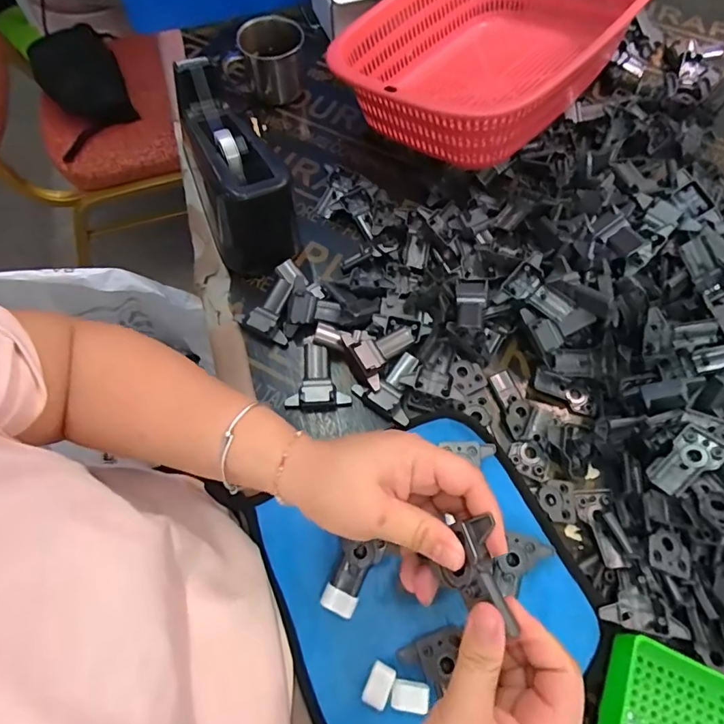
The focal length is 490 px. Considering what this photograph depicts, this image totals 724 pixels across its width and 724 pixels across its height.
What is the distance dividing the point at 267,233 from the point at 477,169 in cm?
23.3

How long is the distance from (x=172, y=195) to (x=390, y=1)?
0.649 metres

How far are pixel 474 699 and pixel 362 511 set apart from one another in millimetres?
100

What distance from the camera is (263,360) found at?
45.9 cm

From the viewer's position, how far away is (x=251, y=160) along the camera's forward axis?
1.504ft

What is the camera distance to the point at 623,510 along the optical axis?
0.395 metres

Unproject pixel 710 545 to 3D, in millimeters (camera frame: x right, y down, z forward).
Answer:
(266, 139, 384)

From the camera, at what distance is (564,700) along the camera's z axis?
0.243 meters

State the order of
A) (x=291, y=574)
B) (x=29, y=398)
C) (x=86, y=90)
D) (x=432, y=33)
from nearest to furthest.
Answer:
(x=29, y=398) < (x=291, y=574) < (x=432, y=33) < (x=86, y=90)

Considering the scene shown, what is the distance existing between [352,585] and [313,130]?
49.8cm

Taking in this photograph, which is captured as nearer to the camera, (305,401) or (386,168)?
(305,401)

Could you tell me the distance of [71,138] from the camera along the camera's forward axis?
3.210 feet

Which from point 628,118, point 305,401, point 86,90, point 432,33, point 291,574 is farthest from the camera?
point 86,90

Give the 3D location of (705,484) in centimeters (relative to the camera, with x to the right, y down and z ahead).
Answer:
(26.3, 9.3, 38.2)

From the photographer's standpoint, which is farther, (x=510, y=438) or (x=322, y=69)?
(x=322, y=69)

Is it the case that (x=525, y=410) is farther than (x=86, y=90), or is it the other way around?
(x=86, y=90)

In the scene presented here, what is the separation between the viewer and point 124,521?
27.0 centimetres

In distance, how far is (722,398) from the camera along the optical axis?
1.279 feet

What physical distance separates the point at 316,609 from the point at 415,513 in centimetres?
16.3

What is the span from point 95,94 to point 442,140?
945mm

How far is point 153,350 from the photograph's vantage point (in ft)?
1.106

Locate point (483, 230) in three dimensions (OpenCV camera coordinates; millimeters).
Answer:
(120, -130, 473)

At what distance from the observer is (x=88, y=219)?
1.027 m
